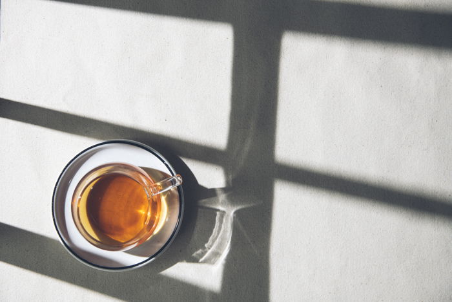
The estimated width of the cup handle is 0.5 inches.
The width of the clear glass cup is 3.6 inches.
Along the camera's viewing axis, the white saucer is 21.3 inches out.
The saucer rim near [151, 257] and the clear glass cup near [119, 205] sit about 2.7 inches from each other.
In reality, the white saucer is 5.7 inches wide.
